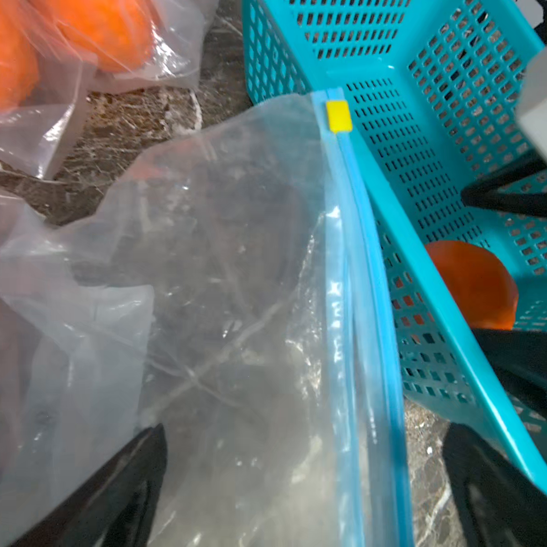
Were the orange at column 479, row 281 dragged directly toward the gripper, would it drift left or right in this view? left
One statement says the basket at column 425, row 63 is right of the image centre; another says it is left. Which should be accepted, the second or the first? the first
